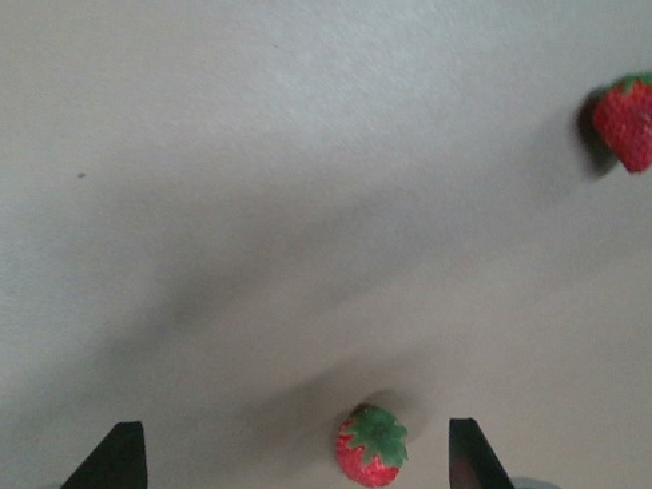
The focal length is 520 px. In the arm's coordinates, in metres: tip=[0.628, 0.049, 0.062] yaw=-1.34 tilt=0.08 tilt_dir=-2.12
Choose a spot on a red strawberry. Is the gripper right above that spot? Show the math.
Red strawberry: pixel (639, 111)
Going straight down, the gripper lands at: (297, 350)
Error right in the image: about 0.136 m
Error up in the image: about 0.101 m
Image right, in the arm's axes = (cos(yaw), sin(yaw)) = (cos(-1.34), sin(-1.34)) = (0.229, -0.973)
Image up, in the arm's axes = (-sin(yaw), cos(yaw)) = (0.973, 0.229)
Move = error right * image right + error up * image up = 0.136 * (0.229, -0.973) + 0.101 * (0.973, 0.229) = (0.129, -0.109) m
Goal = tip + move = (0.628, 0.049) + (0.129, -0.109) = (0.757, -0.060) m
Length of the move = sqrt(0.129^2 + (-0.109)^2) = 0.169 m
Lined up (within 0.02 m)? 0.169 >= 0.02, so no
